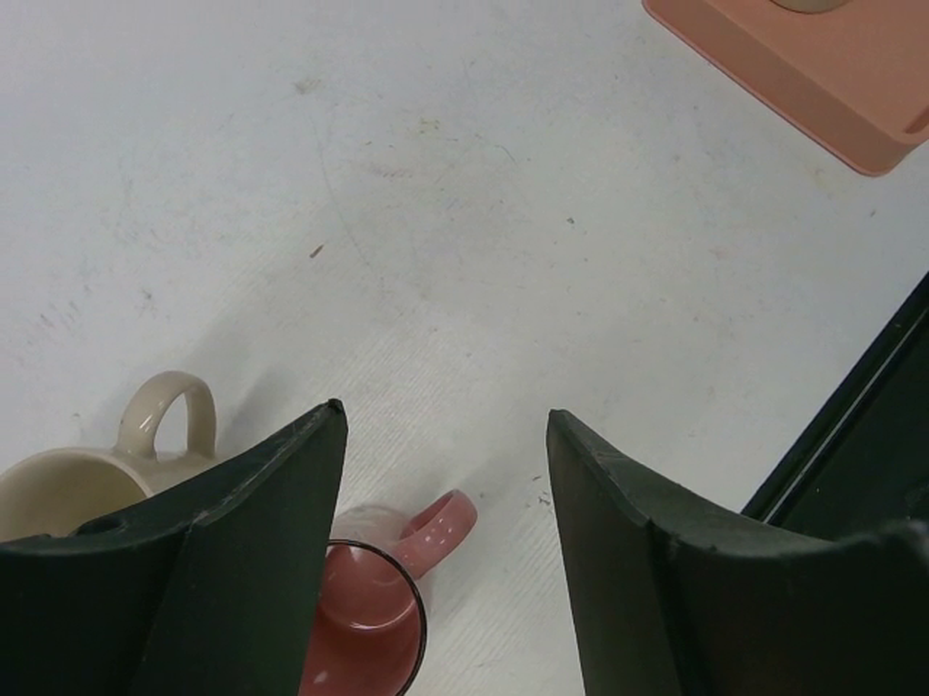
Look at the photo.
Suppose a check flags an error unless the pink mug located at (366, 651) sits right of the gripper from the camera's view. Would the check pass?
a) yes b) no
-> b
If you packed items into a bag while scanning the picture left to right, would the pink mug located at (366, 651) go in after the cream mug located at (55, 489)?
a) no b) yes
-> b
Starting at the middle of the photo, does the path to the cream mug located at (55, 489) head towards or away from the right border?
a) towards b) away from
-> b
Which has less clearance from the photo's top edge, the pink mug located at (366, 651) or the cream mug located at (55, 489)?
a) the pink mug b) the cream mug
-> b
